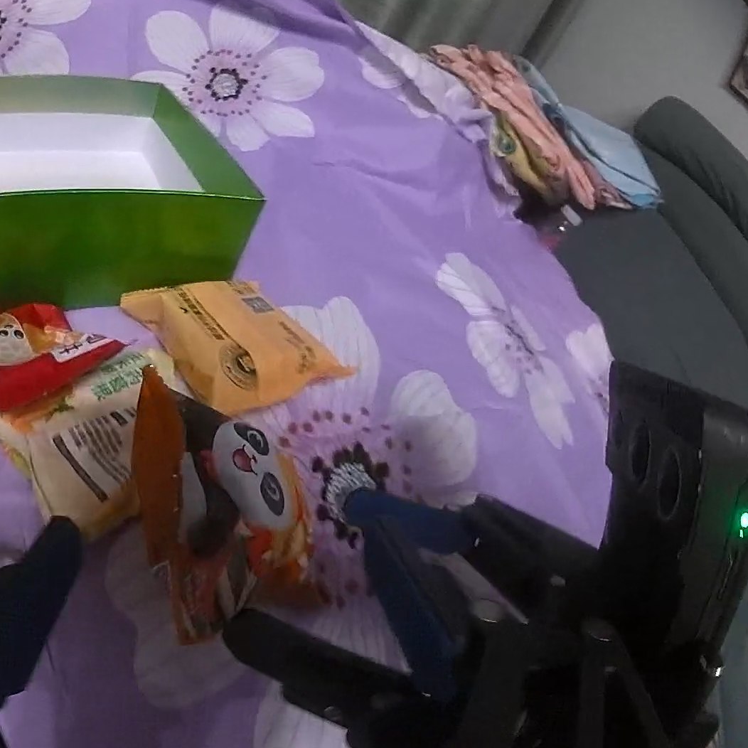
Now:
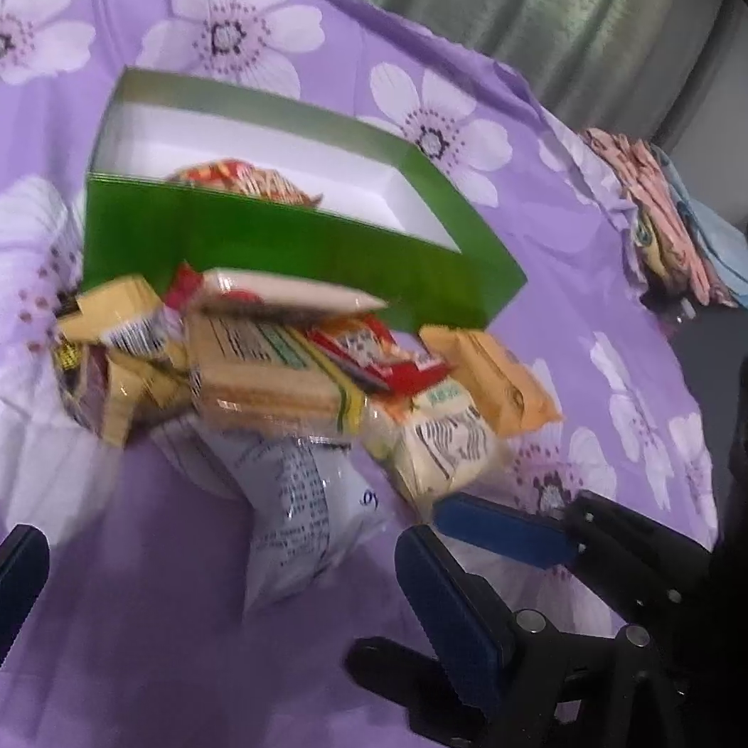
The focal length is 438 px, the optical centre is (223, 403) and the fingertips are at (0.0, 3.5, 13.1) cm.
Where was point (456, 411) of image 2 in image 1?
[132, 400]
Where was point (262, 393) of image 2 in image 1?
out of view
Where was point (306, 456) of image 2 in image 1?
out of view
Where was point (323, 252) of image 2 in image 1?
out of view
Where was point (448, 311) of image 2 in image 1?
[166, 265]
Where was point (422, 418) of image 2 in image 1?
[66, 423]
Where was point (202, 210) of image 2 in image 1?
out of view
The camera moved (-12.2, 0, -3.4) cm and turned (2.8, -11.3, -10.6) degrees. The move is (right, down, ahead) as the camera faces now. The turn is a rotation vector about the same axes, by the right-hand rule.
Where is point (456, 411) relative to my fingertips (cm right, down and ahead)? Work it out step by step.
Match in image 1: (132, 400)
Lens distortion: too large to triangulate
Estimated depth ≈ 20.7 cm
Right of the camera ≈ 12.2 cm
Down from the camera ≈ 0.4 cm
Offset = (right, down, depth) − fingertips = (12.2, 0.4, 20.7) − (0.0, 3.5, 13.1) = (12.2, -3.1, 7.6) cm
Is that point where the fingertips would close? no
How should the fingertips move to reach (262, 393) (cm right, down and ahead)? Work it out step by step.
Match in image 1: out of view, so can't triangulate
Estimated depth ≈ 12.6 cm
Right of the camera = (x − centre x) × depth ÷ focal length = (262 − 223) × 12.6 ÷ 438 = 1.1 cm
Down from the camera = (y − centre y) × depth ÷ focal length = (393 − 403) × 12.6 ÷ 438 = -0.3 cm
Offset = (right, down, depth) − fingertips = (1.1, -0.3, 12.6) − (0.0, 3.5, 13.1) = (1.1, -3.8, -0.5) cm
Is that point where the fingertips would close? no
